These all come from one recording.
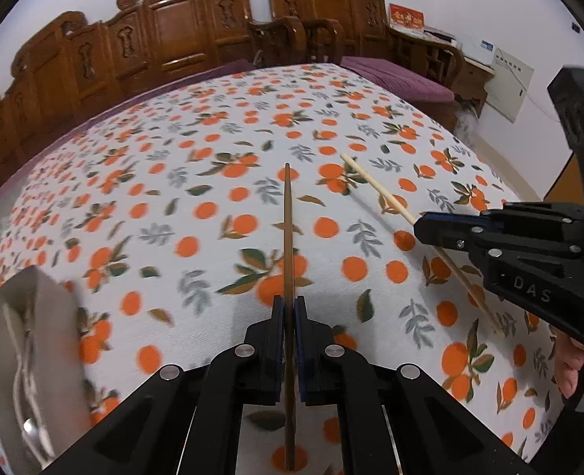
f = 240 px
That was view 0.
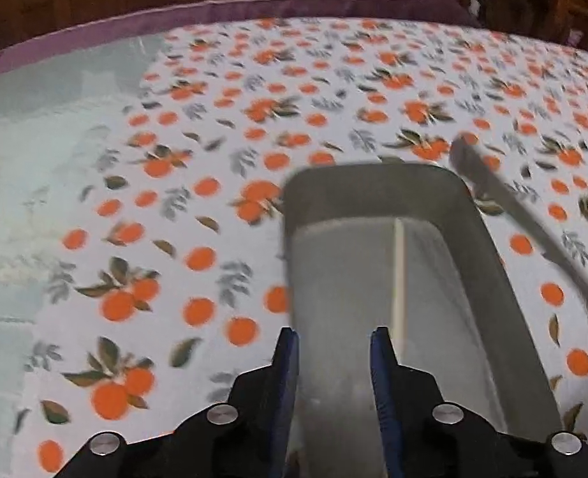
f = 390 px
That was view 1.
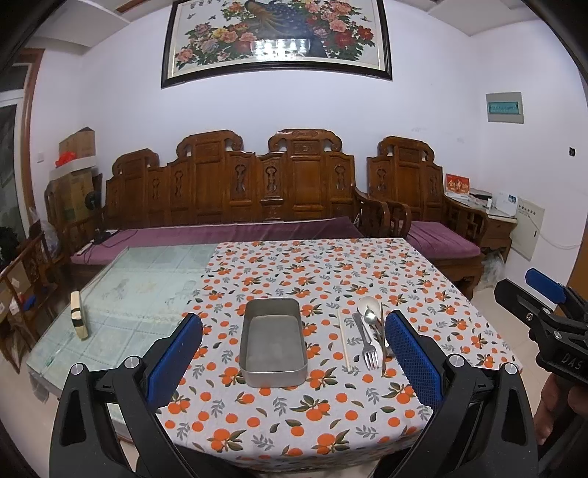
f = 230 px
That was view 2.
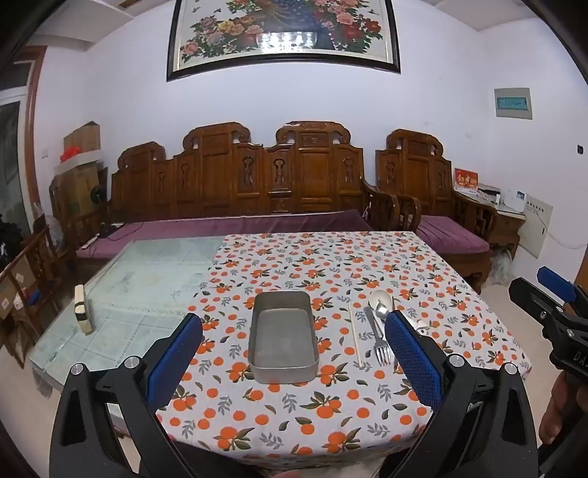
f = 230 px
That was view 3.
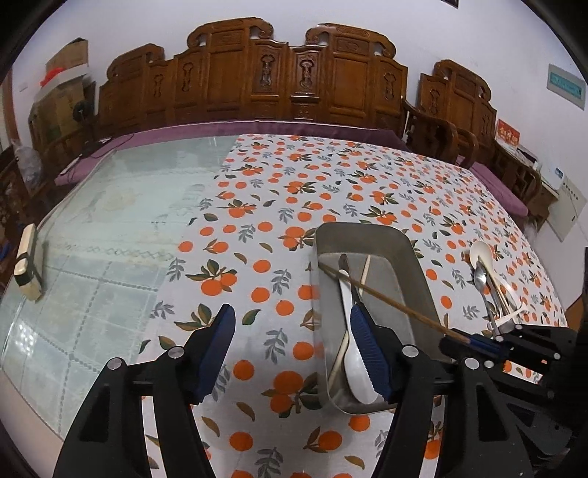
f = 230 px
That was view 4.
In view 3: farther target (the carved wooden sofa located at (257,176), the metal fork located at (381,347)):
The carved wooden sofa
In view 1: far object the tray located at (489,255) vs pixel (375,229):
Pixel (375,229)
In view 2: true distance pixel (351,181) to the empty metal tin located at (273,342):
136.4 cm
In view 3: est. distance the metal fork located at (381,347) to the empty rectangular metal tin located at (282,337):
21.0 cm
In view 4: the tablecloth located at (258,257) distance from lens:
29.5 cm
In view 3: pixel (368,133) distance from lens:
144.0 cm
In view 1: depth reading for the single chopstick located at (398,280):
25.5 cm
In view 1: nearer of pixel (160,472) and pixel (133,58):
Pixel (160,472)
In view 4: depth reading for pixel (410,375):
6.2 cm
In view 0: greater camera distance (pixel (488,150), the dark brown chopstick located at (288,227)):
Pixel (488,150)
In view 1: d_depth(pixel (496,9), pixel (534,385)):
68.0 cm
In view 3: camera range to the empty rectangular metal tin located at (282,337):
45.2 cm
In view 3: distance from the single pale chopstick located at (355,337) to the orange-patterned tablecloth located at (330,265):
30.5 cm
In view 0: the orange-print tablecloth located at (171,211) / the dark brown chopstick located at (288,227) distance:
11.4 cm
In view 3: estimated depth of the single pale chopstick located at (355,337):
44.4 cm
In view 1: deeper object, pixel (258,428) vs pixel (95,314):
Pixel (95,314)
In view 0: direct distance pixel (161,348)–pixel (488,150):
189.1 cm
